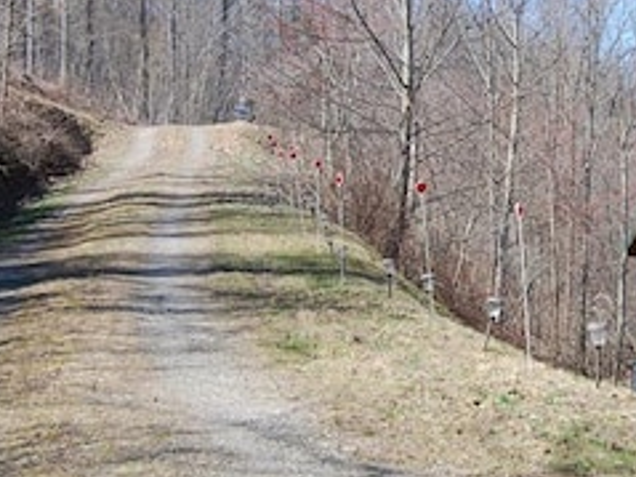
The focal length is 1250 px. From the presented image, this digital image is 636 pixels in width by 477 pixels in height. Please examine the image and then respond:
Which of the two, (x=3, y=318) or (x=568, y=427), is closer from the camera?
(x=568, y=427)

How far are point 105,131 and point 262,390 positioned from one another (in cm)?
3256

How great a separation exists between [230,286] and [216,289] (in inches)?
9.8

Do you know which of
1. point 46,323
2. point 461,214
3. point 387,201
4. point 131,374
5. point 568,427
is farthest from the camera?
point 461,214

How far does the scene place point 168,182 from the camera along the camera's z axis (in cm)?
3211

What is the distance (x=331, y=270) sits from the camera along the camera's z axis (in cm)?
1955

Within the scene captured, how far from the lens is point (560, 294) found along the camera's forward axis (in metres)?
37.3

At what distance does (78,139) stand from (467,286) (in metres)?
15.0

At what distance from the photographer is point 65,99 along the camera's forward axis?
46697 mm

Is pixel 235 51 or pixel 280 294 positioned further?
pixel 235 51

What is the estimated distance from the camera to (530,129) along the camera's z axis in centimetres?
3881

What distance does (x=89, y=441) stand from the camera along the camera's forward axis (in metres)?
9.64

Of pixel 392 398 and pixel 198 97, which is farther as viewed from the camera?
pixel 198 97

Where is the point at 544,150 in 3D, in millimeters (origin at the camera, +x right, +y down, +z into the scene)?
(7029, -2725, 38367)

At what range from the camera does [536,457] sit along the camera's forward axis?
29.9ft

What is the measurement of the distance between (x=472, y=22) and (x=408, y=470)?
83.8ft

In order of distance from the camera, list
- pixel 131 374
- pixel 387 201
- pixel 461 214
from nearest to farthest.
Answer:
pixel 131 374 → pixel 387 201 → pixel 461 214

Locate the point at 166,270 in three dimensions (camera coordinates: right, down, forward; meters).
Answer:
(-2.22, 0.46, 19.21)

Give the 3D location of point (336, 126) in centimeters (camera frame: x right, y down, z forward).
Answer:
(42, -247, 2763)

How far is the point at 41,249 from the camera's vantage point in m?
21.1

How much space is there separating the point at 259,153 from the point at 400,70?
55.9 feet

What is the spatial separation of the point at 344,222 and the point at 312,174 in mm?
2252

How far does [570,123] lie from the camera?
126 feet
